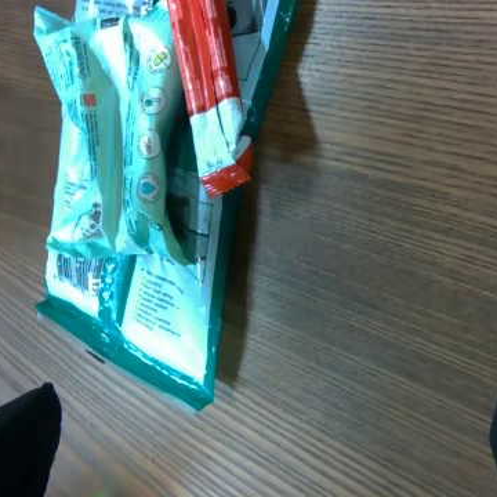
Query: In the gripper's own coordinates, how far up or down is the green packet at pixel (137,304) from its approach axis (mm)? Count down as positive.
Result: 61
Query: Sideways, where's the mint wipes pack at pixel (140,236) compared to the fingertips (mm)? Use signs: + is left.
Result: 65
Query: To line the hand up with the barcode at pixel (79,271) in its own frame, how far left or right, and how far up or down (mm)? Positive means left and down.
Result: [118, 52]
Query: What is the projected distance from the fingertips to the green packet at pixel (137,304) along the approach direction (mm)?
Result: 141
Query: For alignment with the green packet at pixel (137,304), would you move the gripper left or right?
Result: left
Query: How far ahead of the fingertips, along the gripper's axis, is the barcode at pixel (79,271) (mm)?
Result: 163
